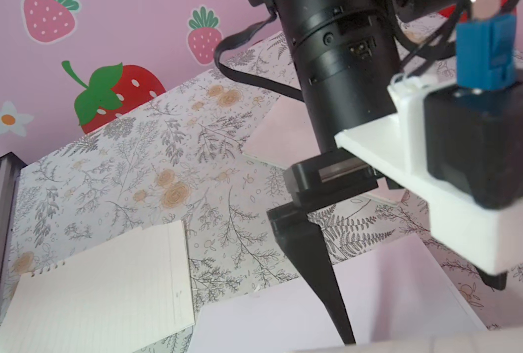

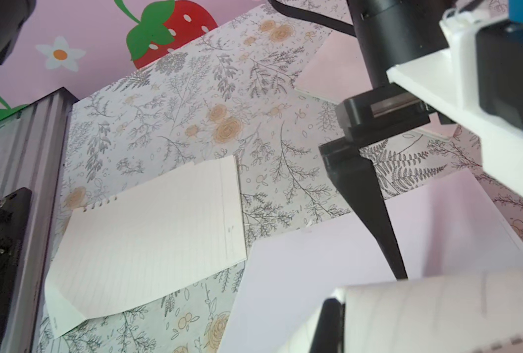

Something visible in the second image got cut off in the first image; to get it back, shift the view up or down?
down

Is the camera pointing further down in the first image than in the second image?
no

